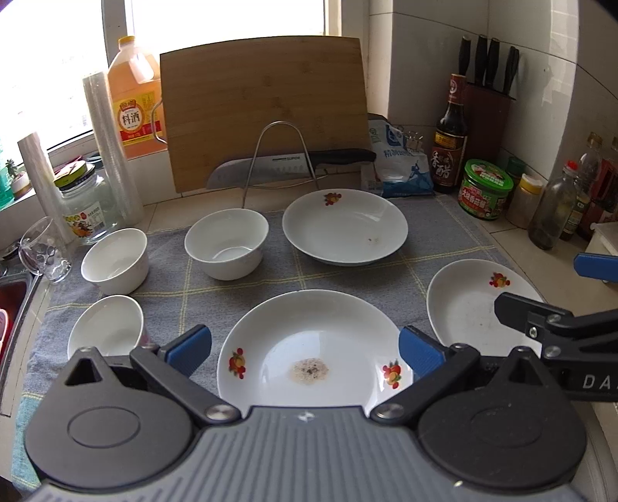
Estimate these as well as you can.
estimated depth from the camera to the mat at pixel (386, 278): 36.7 cm
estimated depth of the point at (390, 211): 43.6 cm
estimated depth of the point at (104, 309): 27.7 cm
